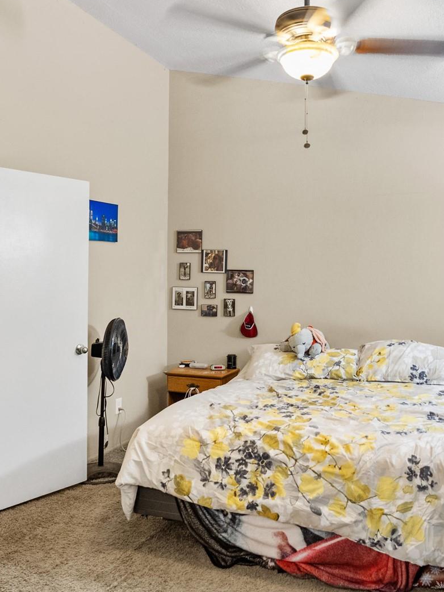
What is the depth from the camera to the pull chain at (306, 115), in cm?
229.0
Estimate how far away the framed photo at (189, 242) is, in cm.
485.4
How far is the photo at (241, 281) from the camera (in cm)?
466.0
